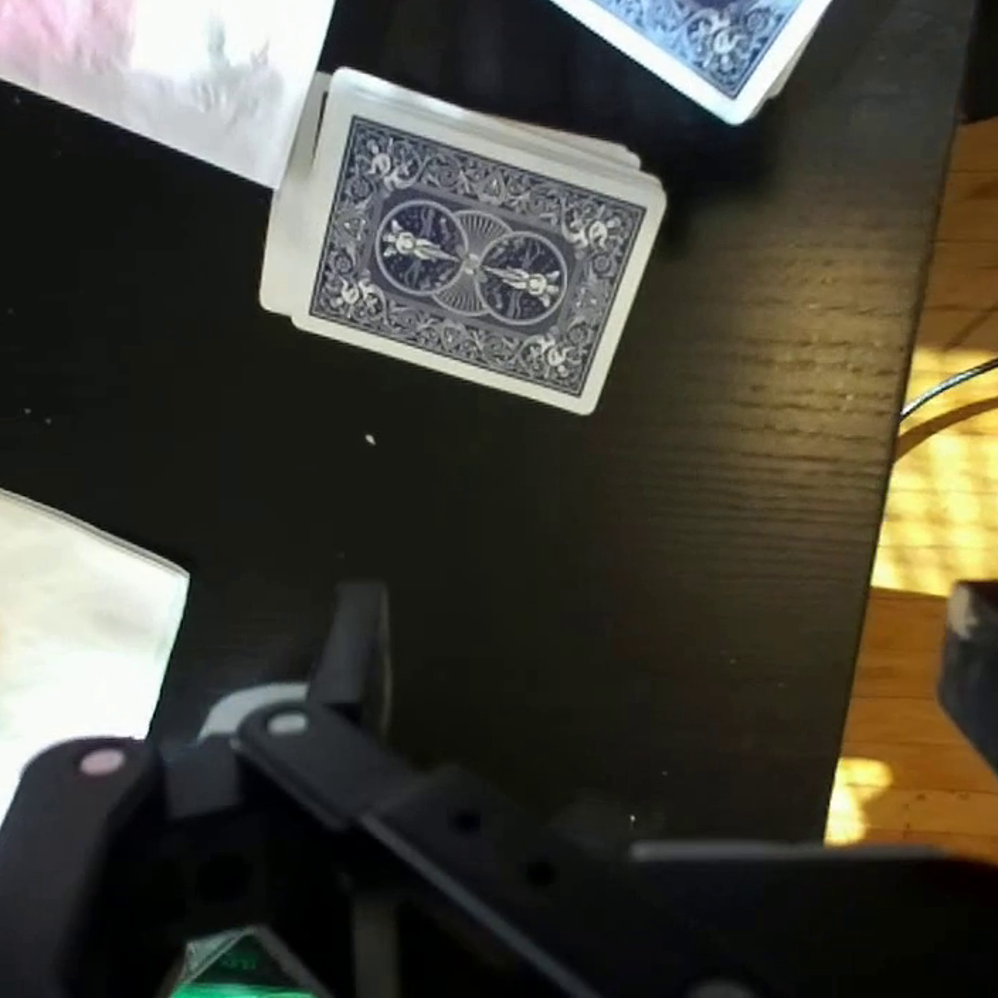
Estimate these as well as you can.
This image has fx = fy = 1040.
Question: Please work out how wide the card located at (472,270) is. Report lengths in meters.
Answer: 0.087 m

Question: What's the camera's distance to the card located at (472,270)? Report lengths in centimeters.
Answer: 28.4 cm

